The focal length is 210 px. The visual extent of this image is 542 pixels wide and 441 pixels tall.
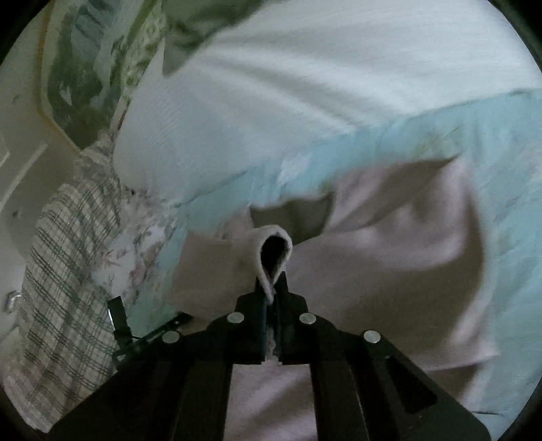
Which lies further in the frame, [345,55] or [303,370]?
[345,55]

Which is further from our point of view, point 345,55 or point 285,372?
point 345,55

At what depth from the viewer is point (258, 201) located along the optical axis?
399mm

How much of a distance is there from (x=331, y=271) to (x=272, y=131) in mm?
281

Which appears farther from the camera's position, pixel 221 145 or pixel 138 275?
pixel 138 275

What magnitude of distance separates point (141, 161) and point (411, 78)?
0.714 meters

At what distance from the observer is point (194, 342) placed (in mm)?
63

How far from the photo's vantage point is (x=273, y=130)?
1.203 feet

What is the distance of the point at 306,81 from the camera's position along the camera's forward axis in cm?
27.3

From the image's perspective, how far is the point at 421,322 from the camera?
0.389 feet

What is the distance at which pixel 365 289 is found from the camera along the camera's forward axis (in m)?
0.178

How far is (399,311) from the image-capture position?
140 millimetres

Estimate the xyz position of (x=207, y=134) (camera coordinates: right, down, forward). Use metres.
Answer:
(-0.131, -0.193, 0.407)

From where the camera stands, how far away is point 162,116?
386 mm

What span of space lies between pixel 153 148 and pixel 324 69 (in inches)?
18.10

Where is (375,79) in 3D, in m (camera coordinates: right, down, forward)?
(0.166, -0.223, 0.232)

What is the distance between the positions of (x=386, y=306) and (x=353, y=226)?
10.2 cm

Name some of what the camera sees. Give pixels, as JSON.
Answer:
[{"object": "sheet", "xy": [508, 142]}, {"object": "plaid cloth", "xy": [68, 265]}]
